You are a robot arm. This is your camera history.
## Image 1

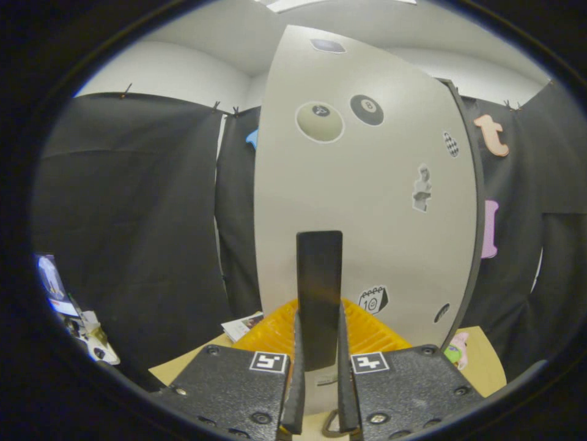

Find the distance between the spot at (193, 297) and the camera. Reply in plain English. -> 938 millimetres or so.
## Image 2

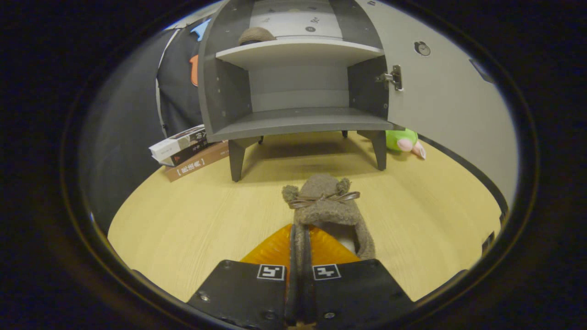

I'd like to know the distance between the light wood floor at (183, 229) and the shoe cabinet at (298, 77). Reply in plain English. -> About 533 millimetres, straight-line.
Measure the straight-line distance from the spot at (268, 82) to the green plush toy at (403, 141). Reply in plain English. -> 438 millimetres
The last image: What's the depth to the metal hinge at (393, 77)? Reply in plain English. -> About 163 millimetres.
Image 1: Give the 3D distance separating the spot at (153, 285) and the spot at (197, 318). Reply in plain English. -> Looks like 329 millimetres.
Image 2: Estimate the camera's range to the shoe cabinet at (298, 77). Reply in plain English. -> 385 millimetres or so.
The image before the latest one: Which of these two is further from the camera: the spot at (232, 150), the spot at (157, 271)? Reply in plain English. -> The spot at (232, 150) sits farther back.
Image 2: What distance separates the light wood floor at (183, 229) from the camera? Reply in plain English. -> The depth is 189 millimetres.
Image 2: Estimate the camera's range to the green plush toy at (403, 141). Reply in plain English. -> Estimated at 308 millimetres.
